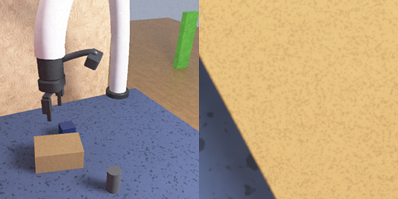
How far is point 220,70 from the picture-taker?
9.17 inches

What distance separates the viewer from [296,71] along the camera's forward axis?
0.23m

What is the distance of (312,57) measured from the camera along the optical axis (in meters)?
0.23

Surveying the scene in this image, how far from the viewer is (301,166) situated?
24.5 cm

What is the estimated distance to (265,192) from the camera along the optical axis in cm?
31.0

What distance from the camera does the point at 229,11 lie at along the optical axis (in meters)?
0.23

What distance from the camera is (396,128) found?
0.781 feet
